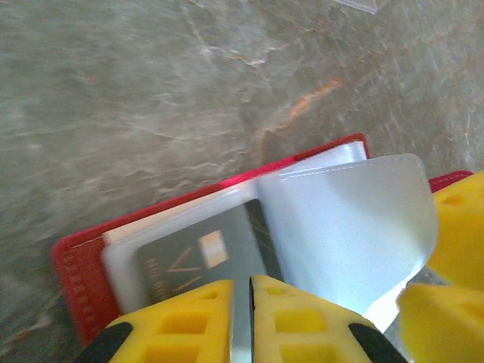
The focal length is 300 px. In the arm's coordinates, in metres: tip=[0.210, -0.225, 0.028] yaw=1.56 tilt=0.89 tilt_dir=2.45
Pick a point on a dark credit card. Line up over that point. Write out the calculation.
Dark credit card: pixel (189, 256)
Spot straight below the gripper: (228, 289)
Error right in the image ~ -0.014 m
Error up in the image ~ 0.012 m
Image right, in the arm's axes = (cos(yaw), sin(yaw)) = (cos(1.56), sin(1.56)) = (0.011, 1.000)
Image up, in the arm's axes = (-sin(yaw), cos(yaw)) = (-1.000, 0.011)
Move = error right * image right + error up * image up = -0.014 * (0.011, 1.000) + 0.012 * (-1.000, 0.011) = (-0.012, -0.014) m
Goal = tip + move = (0.210, -0.225) + (-0.012, -0.014) = (0.198, -0.239) m
Length of the move = sqrt((-0.012)**2 + (-0.014)**2) = 0.018 m
Lined up before the move (within 0.02 m)? 0.018 < 0.02, so yes
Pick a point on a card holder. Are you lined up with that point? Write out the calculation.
Card holder: pixel (79, 264)
Spot straight below the gripper: (228, 289)
Error right in the image ~ -0.044 m
Error up in the image ~ 0.011 m
Image right, in the arm's axes = (cos(yaw), sin(yaw)) = (cos(1.56), sin(1.56)) = (0.011, 1.000)
Image up, in the arm's axes = (-sin(yaw), cos(yaw)) = (-1.000, 0.011)
Move = error right * image right + error up * image up = -0.044 * (0.011, 1.000) + 0.011 * (-1.000, 0.011) = (-0.011, -0.044) m
Goal = tip + move = (0.210, -0.225) + (-0.011, -0.044) = (0.199, -0.269) m
Length of the move = sqrt((-0.011)**2 + (-0.044)**2) = 0.045 m
Lined up (within 0.02 m)? 0.045 >= 0.02, so no
